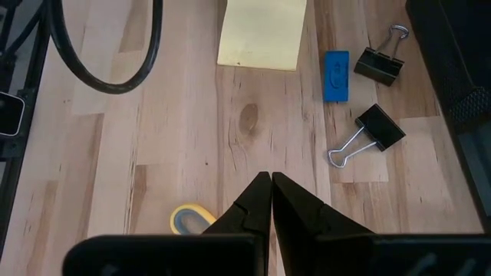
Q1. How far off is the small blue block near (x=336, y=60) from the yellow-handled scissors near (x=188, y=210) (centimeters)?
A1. Approx. 17.9 cm.

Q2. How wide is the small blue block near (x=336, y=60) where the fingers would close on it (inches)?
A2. Approx. 0.8 in.

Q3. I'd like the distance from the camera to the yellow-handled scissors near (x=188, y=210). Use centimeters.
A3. Approx. 20.6 cm.

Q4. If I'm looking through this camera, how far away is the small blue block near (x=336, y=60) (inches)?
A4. Approx. 8.4 in.

